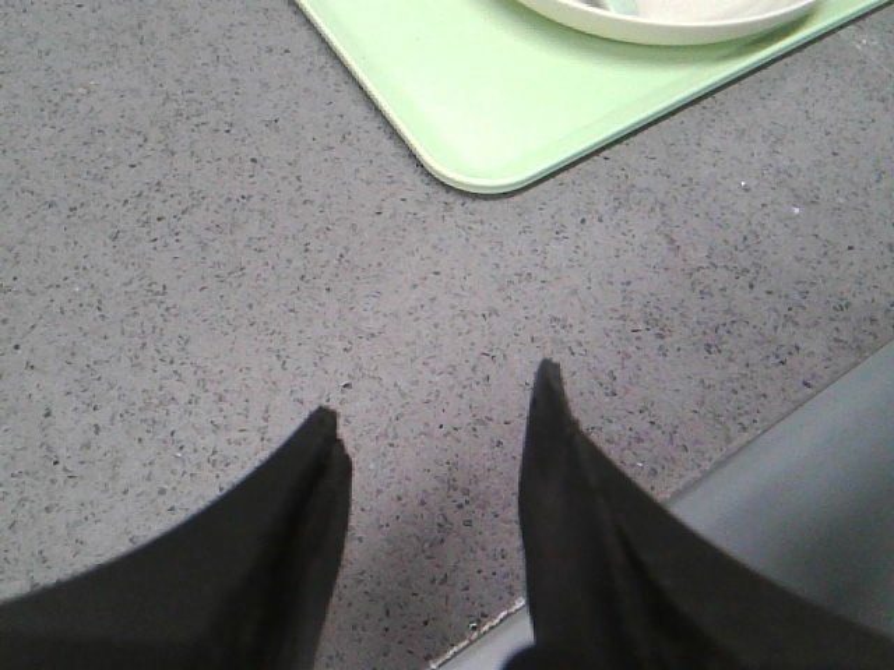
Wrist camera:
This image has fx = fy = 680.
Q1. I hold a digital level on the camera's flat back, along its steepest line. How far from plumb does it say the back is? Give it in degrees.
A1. 63°.

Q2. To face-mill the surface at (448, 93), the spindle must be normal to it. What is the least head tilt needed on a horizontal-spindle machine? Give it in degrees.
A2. 89°.

